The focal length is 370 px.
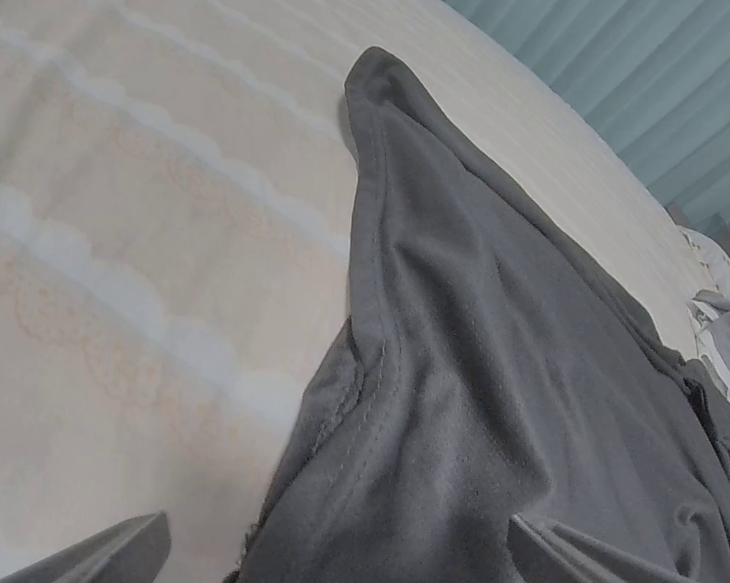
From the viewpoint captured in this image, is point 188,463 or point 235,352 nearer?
point 188,463

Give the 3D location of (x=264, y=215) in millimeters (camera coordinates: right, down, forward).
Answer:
(-39, -31, 145)

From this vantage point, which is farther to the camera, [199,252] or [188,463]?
[199,252]

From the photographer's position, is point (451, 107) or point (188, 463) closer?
point (188, 463)

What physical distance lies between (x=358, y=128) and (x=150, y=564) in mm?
218

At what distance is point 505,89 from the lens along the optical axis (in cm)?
55.6

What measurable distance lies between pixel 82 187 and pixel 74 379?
0.07 meters

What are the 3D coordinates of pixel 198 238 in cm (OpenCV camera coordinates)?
(-5.8, -2.0, 12.4)

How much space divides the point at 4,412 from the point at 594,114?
5.781ft

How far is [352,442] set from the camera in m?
0.11

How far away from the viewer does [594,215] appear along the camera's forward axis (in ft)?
1.40

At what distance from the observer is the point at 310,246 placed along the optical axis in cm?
14.9

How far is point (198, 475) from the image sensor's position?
0.276ft

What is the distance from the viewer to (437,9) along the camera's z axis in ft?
2.55

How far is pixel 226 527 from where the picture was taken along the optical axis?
80 millimetres

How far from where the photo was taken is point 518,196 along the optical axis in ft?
0.85

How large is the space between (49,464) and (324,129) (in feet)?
0.65

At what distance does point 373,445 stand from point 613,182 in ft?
2.67

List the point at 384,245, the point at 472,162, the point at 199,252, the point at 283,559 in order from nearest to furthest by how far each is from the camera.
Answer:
1. the point at 283,559
2. the point at 199,252
3. the point at 384,245
4. the point at 472,162

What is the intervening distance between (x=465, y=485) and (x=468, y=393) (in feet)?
0.12

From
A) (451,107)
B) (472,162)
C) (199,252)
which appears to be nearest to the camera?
(199,252)

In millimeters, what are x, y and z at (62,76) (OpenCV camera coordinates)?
(-139, -108, 132)

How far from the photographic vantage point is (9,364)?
0.235 feet
